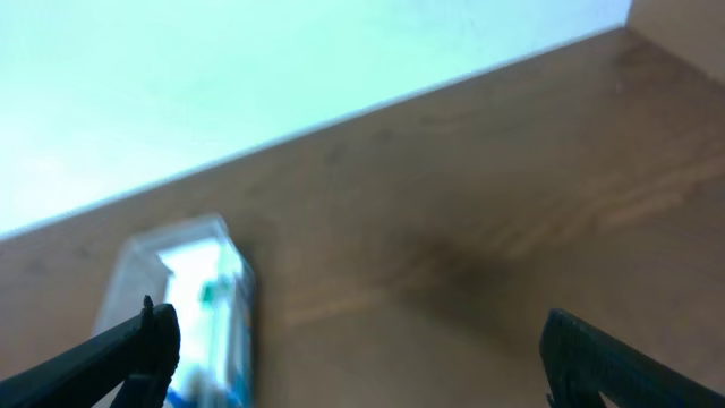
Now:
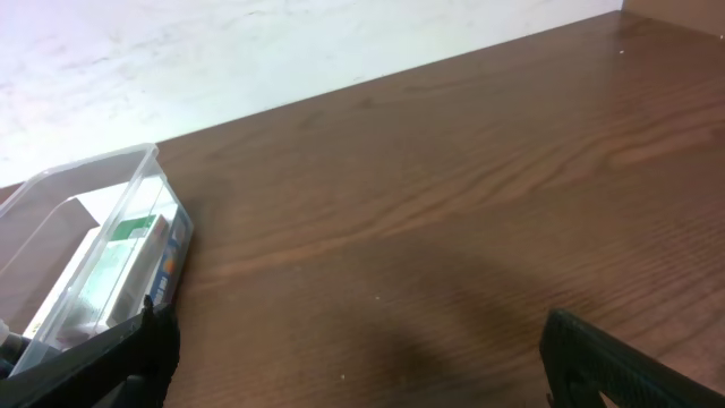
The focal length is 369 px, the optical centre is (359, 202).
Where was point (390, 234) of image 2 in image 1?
[419, 287]
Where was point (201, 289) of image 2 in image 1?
[273, 334]
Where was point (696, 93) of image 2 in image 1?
[675, 147]
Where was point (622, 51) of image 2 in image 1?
[619, 85]
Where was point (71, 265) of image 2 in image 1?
hidden
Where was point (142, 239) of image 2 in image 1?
[226, 303]
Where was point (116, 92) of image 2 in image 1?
[153, 131]
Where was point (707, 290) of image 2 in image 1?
[653, 350]
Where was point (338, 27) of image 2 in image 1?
[356, 60]
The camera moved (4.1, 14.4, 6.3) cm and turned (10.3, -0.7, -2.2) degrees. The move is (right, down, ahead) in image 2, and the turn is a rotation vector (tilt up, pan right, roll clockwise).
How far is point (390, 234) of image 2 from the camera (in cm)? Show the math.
Same point in image 1: (419, 287)
Lens distortion: small
Corrected for the turn = (419, 287) rotated by (-10.3, 0.7, 2.2) degrees = (423, 364)
Disparity in y = 364 - 234 = 130 px
Pixels from centre = 364 - 202 = 162 px
Depth = (focal length × move down - pixels from centre × move ahead) / disparity = (369 × 14.4 - 162 × 6.3) / 130 = (5313.6 - 1020.6) / 130 = 4293 / 130 = 33.0 cm
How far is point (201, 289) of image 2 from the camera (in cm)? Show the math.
Same point in image 1: (273, 334)
Lens distortion: small
Corrected for the turn = (273, 334) rotated by (-10.3, 0.7, 2.2) degrees = (264, 411)
Disparity in y = 411 - 289 = 122 px
Pixels from centre = 411 - 202 = 209 px
Depth = (focal length × move down - pixels from centre × move ahead) / disparity = (369 × 14.4 - 209 × 6.3) / 122 = (5313.6 - 1316.7) / 122 = 3996.9 / 122 = 32.8 cm
